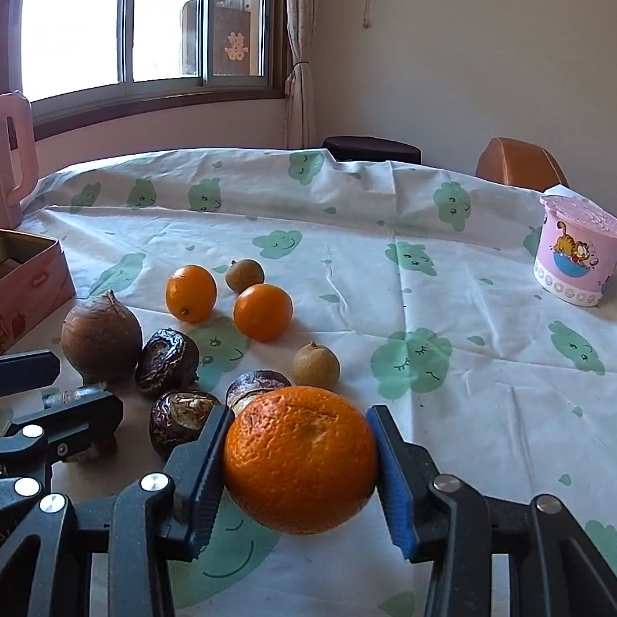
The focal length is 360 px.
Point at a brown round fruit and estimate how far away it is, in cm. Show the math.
Position in the image: (246, 274)
Endpoints: (225, 282), (260, 266)
Apparent size = √((260 − 225)² + (282 − 266)²) = 38 px
True size ≈ 2.7 cm
Depth = focal length × true size / apparent size = 360 × 2.7 / 38 = 25.6 cm
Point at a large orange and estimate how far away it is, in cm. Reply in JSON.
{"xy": [300, 452], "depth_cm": 8.5}
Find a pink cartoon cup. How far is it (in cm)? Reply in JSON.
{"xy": [582, 242], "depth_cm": 23.7}
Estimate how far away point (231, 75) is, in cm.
167.3
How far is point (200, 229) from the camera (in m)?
0.35
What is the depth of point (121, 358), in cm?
16.7
